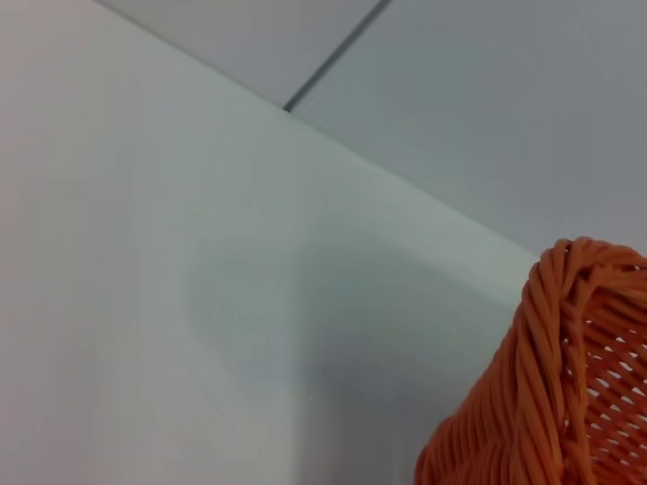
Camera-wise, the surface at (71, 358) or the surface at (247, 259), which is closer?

the surface at (71, 358)

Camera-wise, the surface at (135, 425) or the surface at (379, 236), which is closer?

the surface at (135, 425)

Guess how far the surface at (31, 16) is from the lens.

31.8 cm

